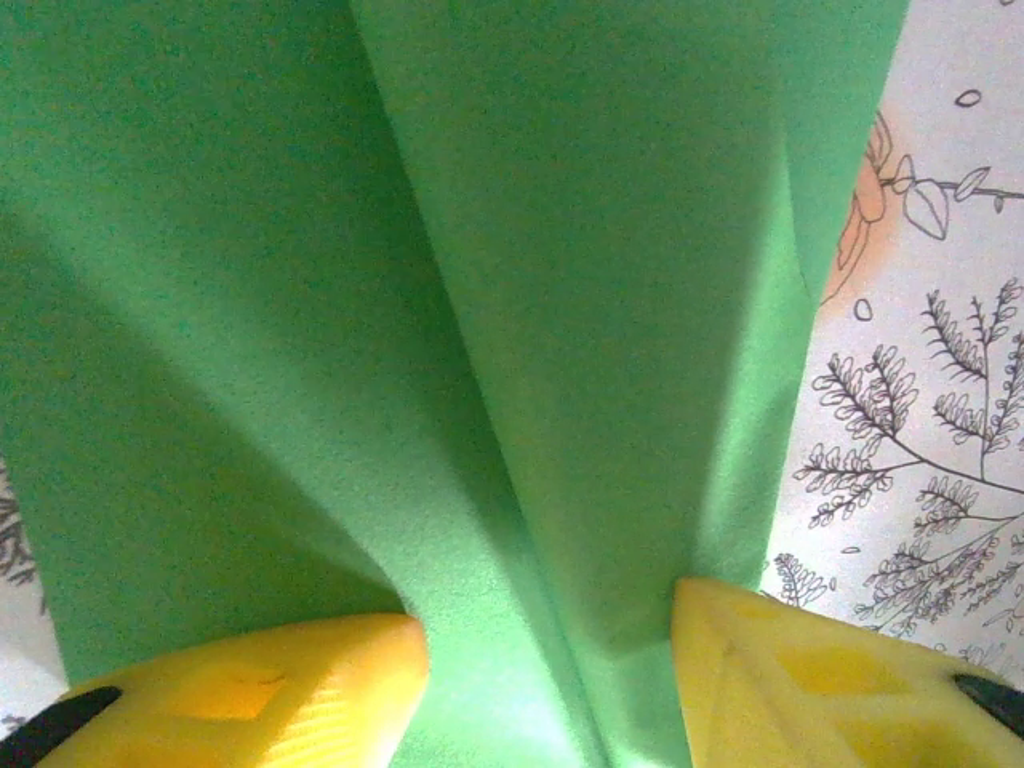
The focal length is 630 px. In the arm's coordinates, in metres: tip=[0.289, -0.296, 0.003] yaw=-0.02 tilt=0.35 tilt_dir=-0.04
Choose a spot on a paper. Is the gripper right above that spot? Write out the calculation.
Paper: at (898, 535)
Where the gripper would land: (529, 613)
Gap right in the picture ≈ 0.063 m
Gap up in the picture ≈ 0.002 m
Picture right, in the arm's axes = (cos(yaw), sin(yaw)) = (cos(-0.02), sin(-0.02)) = (1.000, -0.020)
Picture up, in the arm's axes = (-sin(yaw), cos(yaw)) = (0.020, 1.000)
Move = gap right × picture right + gap up × picture up = 0.063 × (1.000, -0.020) + 0.002 × (0.020, 1.000) = (0.063, 0.001) m
Goal = tip + move = (0.289, -0.296) + (0.063, 0.001) = (0.352, -0.295) m
Length of the move = √(0.063² + 0.001²) = 0.063 m
Lined up (within 0.02 m)? 0.063 ≥ 0.02, so no
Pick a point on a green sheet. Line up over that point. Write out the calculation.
Green sheet: at (250, 440)
Where the gripper would land: (529, 613)
Gap right in the picture ≈ -0.032 m
Gap up in the picture ≈ 0.037 m
Picture right, in the arm's axes = (cos(yaw), sin(yaw)) = (cos(-0.02), sin(-0.02)) = (1.000, -0.020)
Picture up, in the arm's axes = (-sin(yaw), cos(yaw)) = (0.020, 1.000)
Move = gap right × picture right + gap up × picture up = -0.032 × (1.000, -0.020) + 0.037 × (0.020, 1.000) = (-0.031, 0.038) m
Goal = tip + move = (0.289, -0.296) + (-0.031, 0.038) = (0.258, -0.258) m
Length of the move = √((-0.031)² + 0.038²) = 0.049 m
Lined up to begin with (within 0.02 m)? 0.049 ≥ 0.02, so no
